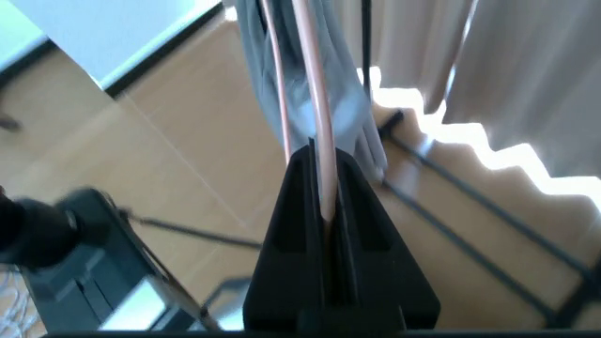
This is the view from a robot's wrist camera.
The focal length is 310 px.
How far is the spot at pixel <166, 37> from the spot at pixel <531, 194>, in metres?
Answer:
1.78
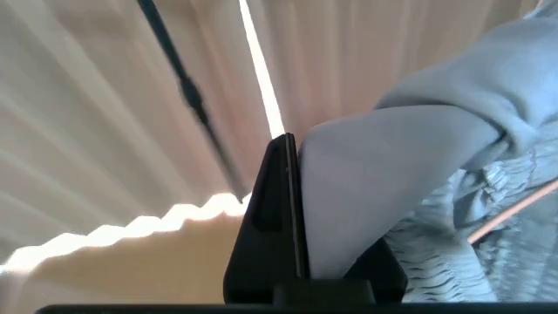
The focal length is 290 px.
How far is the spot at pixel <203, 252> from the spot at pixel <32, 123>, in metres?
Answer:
0.75
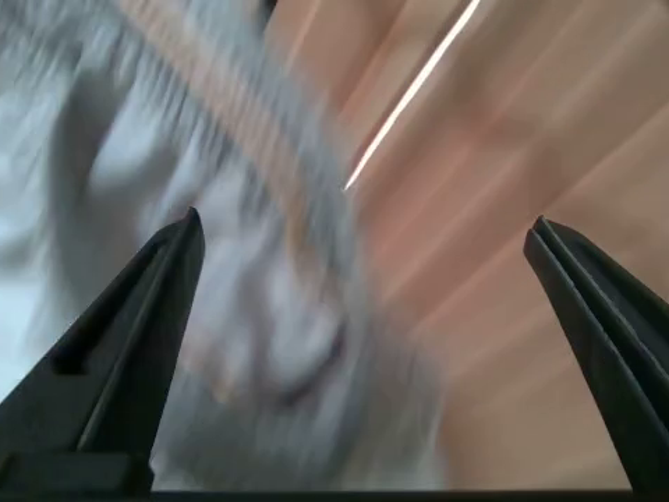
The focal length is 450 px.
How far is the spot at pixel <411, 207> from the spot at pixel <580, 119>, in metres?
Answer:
0.27
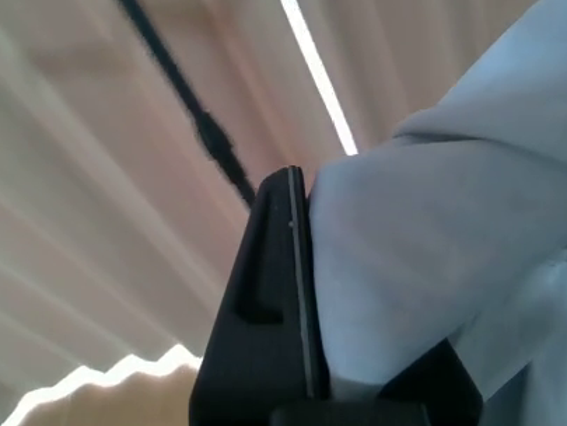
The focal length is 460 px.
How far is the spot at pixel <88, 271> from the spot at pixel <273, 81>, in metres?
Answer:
0.62
